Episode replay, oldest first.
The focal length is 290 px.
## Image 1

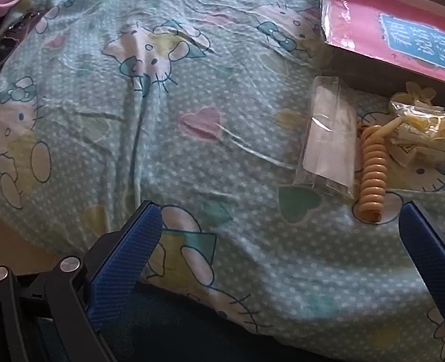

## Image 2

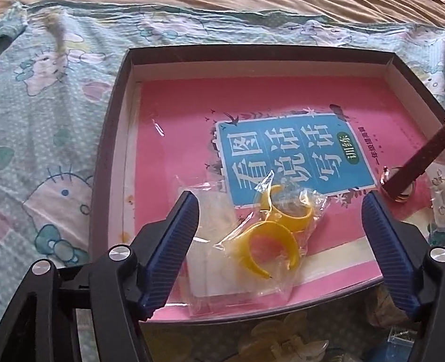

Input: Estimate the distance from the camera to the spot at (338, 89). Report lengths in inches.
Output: 11.0 in
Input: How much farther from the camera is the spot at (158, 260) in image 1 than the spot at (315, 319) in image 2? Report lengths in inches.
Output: 1.2 in
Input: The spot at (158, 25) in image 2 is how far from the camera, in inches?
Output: 13.1 in
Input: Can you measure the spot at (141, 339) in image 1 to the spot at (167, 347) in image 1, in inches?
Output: 0.7 in
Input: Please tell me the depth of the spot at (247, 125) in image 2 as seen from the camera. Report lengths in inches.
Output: 9.6 in
